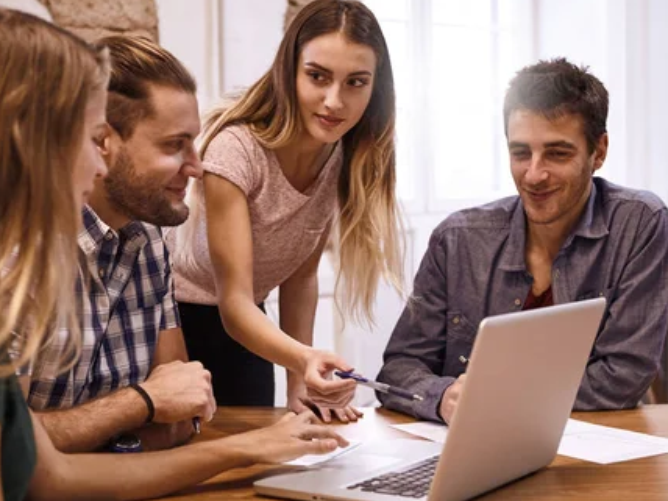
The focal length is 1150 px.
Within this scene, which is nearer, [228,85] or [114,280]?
[114,280]

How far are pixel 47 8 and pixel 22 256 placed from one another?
7.66 ft

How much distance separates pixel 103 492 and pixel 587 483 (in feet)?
2.09

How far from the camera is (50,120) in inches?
49.4

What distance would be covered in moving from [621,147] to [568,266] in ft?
9.61

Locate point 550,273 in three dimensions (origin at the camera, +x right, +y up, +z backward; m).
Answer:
(0.44, -0.05, -2.31)

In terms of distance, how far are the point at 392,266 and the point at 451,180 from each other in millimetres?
2539

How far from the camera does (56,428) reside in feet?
5.37

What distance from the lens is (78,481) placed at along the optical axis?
1434mm

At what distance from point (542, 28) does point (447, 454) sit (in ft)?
13.3

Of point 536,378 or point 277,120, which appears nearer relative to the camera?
point 536,378

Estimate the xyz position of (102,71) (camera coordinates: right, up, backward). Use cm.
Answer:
(-28, 21, -137)

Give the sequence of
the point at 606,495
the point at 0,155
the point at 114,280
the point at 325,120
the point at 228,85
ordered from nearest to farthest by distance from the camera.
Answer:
1. the point at 0,155
2. the point at 606,495
3. the point at 114,280
4. the point at 325,120
5. the point at 228,85

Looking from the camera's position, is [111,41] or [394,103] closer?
[111,41]

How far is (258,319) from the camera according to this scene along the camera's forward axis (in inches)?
83.0

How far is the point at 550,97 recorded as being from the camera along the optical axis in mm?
2266

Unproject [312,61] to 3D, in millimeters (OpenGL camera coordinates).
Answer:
(-41, 372, -2254)

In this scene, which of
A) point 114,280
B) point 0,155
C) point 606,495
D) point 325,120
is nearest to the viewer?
point 0,155

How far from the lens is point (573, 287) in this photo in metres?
2.23

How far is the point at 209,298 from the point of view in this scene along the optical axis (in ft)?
8.46

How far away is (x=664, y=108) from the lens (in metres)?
5.10

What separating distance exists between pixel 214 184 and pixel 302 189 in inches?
11.0

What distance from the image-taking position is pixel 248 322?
2.12m
